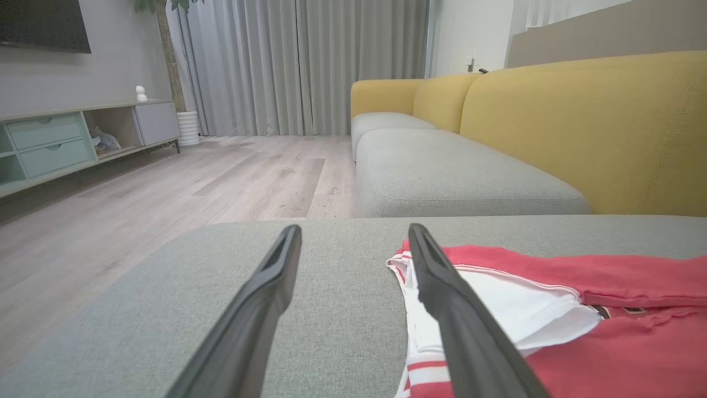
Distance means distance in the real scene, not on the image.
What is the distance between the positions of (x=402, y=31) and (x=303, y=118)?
160.1cm

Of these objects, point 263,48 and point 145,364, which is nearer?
point 145,364

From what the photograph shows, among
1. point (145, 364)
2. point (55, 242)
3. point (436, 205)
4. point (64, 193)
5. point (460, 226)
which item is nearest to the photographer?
point (145, 364)

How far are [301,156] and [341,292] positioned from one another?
2329 mm

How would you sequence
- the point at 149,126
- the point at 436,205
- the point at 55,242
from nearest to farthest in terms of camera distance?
the point at 436,205
the point at 55,242
the point at 149,126

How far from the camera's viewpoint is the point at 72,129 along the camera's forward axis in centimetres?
154.0

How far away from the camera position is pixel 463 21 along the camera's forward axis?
7.233 feet

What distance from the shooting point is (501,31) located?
163.3 cm

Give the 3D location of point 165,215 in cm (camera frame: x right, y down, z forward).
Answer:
(-93.5, 2.6, 132.4)

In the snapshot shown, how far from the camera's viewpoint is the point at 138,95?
92.33 inches

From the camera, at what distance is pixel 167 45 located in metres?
2.613

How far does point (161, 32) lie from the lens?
2574 mm

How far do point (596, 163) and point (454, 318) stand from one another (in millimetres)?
880

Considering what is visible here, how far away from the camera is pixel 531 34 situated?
1.378 m

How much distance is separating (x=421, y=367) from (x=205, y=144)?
3.486 m

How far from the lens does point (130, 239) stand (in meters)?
1.114

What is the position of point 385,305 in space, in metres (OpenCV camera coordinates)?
(0.030, 0.089, 0.252)

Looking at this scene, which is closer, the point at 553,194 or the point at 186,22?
the point at 553,194

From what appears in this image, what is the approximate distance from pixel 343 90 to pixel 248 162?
178.5cm

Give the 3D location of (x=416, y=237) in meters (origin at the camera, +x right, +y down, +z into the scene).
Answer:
(0.023, 0.010, 0.098)

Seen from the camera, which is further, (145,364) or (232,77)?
(232,77)

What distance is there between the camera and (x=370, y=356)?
0.206 metres

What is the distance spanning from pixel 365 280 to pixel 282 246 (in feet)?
0.681
